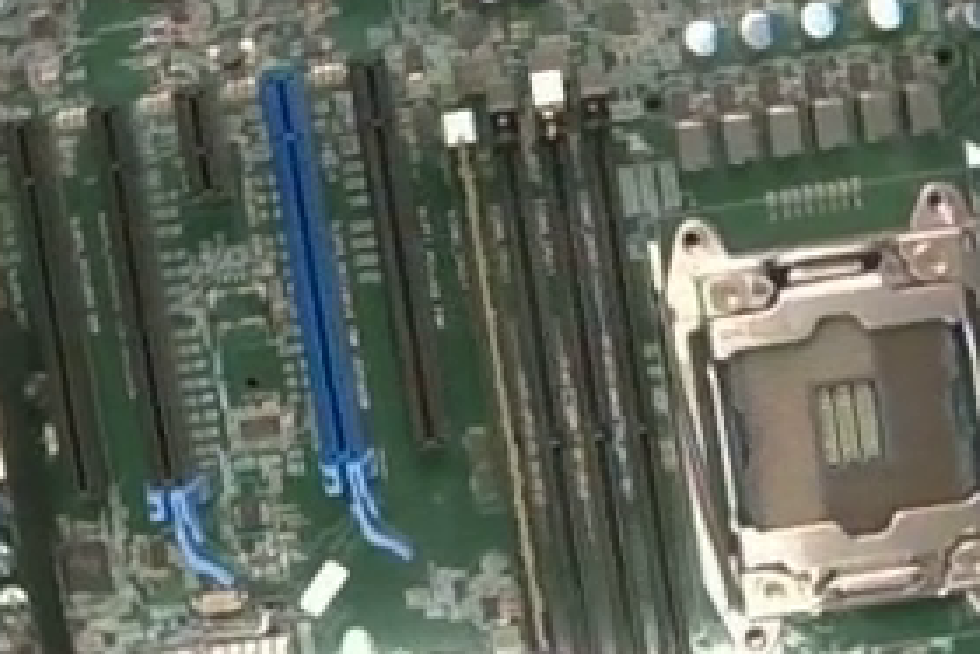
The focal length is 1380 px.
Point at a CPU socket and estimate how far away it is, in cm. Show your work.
Location: (848, 396)
Endpoints: (824, 248), (875, 604)
Apparent size = √((875 − 824)² + (604 − 248)²) = 360 px
Actual size ≈ 8.3 cm
Depth = focal length × actual size ÷ apparent size = 1380 × 8.3 ÷ 360 = 31.8 cm
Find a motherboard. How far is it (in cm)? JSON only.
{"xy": [649, 253], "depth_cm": 31.9}
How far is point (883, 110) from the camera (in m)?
0.309
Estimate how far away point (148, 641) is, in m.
0.332
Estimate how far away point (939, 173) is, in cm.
31.5
